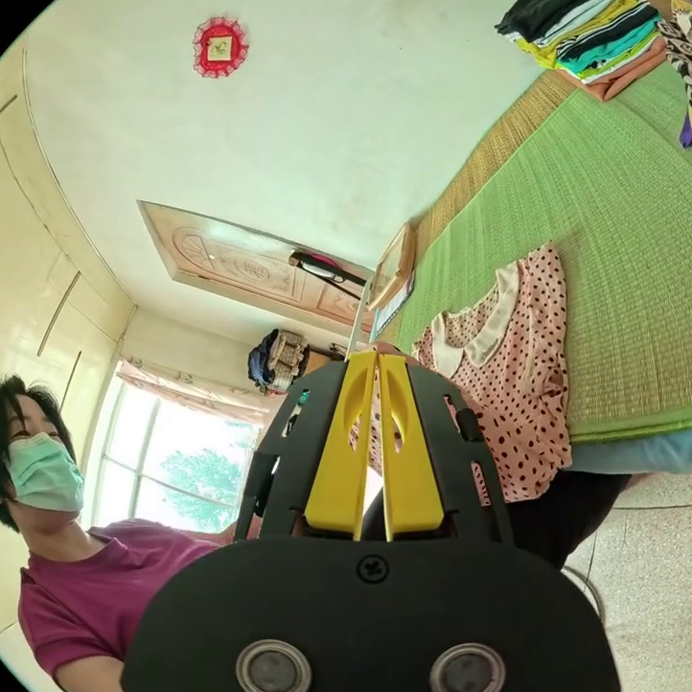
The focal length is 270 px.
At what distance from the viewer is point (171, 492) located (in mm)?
2766

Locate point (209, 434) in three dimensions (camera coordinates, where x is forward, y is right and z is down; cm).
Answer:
(307.4, -176.6, 109.6)

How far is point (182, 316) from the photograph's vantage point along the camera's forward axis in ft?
9.811

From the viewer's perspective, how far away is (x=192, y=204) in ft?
4.610

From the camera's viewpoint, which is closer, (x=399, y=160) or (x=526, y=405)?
(x=526, y=405)

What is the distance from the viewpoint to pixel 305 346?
2764 mm

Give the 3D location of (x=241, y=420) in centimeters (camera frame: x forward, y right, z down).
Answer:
(297.3, -125.6, 85.7)

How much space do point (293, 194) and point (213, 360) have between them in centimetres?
252.7

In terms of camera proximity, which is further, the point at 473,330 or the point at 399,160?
the point at 399,160

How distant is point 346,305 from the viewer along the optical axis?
222.3 centimetres

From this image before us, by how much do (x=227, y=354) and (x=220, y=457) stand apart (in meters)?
1.315

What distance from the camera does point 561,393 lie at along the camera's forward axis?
0.952ft

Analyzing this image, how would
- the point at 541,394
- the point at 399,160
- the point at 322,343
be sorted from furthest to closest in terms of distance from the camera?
the point at 322,343, the point at 399,160, the point at 541,394

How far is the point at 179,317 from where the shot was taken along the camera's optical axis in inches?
119.65

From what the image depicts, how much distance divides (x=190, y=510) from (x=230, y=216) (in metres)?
3.441

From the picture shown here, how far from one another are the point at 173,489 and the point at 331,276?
3.335 metres

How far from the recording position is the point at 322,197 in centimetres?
124.1

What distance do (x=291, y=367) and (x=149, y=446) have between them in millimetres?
2352

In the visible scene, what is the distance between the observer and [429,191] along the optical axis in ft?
3.459

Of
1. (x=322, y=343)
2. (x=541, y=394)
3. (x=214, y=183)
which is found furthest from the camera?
(x=322, y=343)

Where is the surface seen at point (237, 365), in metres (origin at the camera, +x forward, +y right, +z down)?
(3.205, -1.364, 0.230)

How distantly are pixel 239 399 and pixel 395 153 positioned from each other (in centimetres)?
293.3

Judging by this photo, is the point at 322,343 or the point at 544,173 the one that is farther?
the point at 322,343
